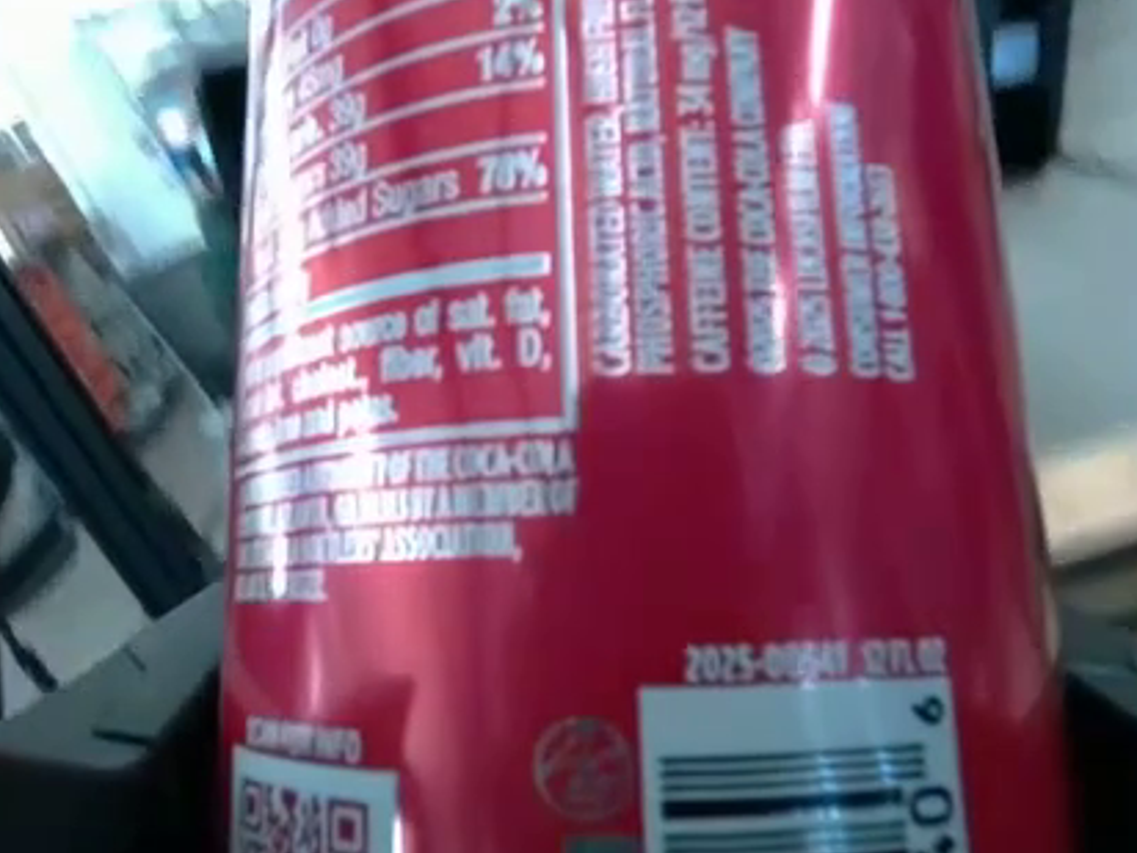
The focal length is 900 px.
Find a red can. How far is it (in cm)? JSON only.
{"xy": [641, 669], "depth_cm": 5.8}
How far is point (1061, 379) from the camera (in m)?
2.028
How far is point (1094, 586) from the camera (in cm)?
53.8
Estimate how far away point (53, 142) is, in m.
4.053
